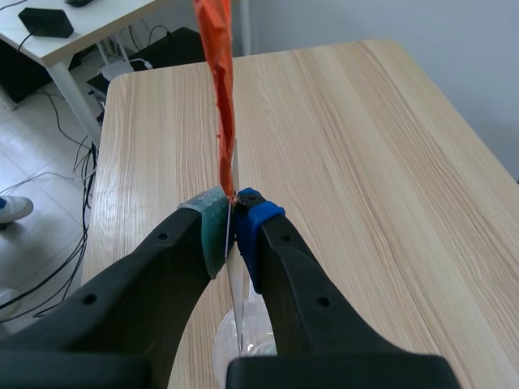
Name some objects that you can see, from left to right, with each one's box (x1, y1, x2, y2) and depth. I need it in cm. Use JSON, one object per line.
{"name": "white shoe", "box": [0, 196, 33, 224], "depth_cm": 135.1}
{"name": "white shoe", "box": [0, 288, 21, 320], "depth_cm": 118.8}
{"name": "black box", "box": [19, 7, 74, 38], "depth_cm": 70.9}
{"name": "black box", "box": [87, 27, 205, 102], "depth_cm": 108.9}
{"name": "clear plastic cup", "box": [212, 293, 277, 389], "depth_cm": 33.4}

